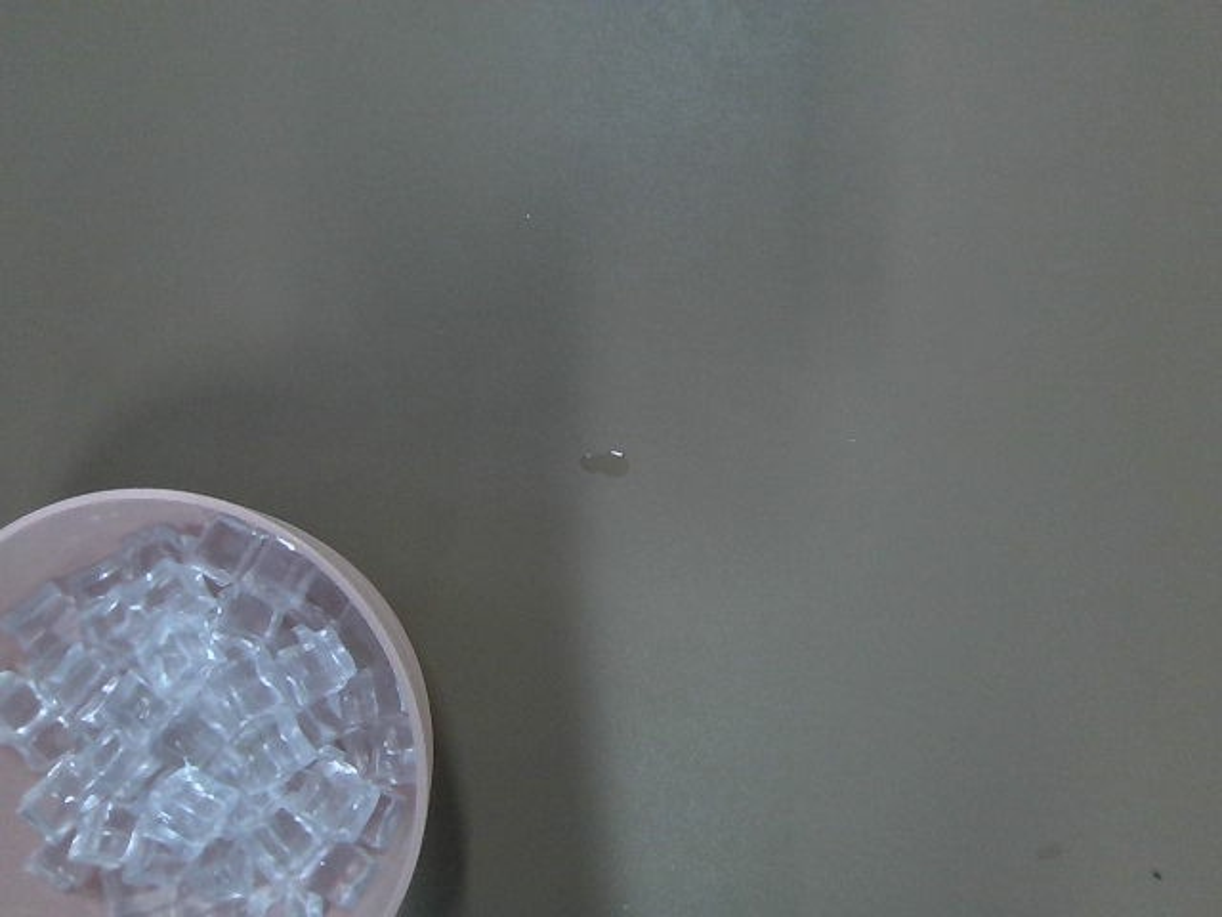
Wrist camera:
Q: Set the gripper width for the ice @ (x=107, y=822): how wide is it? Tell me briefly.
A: Best guess: 0.9 inches.
